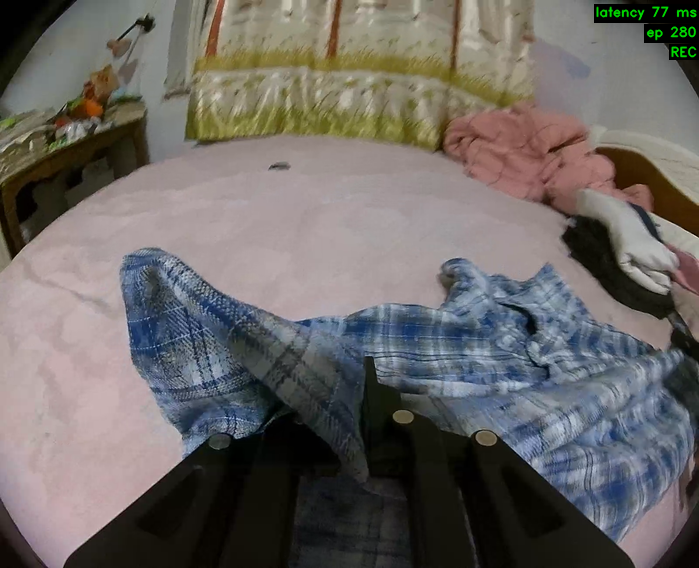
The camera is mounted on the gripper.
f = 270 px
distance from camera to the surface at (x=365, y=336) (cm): 19.7
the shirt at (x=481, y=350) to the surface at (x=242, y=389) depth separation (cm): 10.9
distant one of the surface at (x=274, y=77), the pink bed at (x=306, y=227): surface at (x=274, y=77)
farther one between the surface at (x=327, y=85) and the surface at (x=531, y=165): surface at (x=327, y=85)
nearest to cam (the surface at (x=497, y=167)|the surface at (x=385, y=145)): surface at (x=497, y=167)
